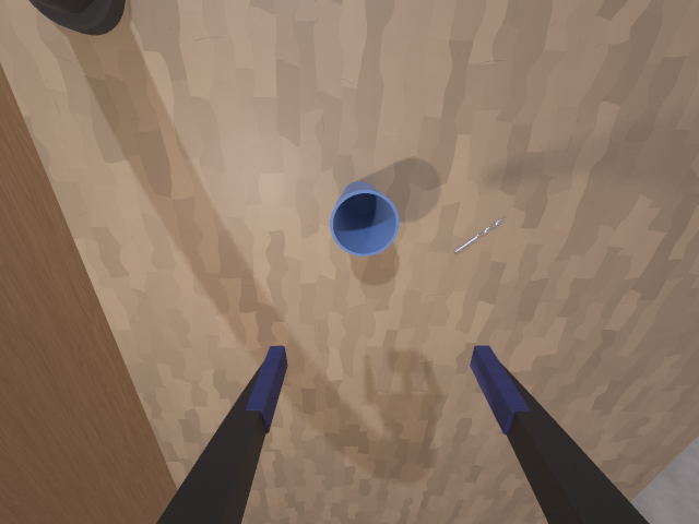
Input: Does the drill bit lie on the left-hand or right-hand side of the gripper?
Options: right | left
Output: right
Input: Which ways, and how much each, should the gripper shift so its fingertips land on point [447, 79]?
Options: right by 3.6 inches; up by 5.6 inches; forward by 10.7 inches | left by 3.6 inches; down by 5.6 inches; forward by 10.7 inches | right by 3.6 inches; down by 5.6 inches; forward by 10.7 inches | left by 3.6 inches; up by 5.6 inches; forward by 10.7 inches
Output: right by 3.6 inches; up by 5.6 inches; forward by 10.7 inches
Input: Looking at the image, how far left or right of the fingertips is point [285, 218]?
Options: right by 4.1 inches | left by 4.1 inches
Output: left by 4.1 inches
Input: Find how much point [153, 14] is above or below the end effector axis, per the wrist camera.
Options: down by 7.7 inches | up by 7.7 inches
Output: up by 7.7 inches
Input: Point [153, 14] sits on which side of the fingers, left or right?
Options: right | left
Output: left
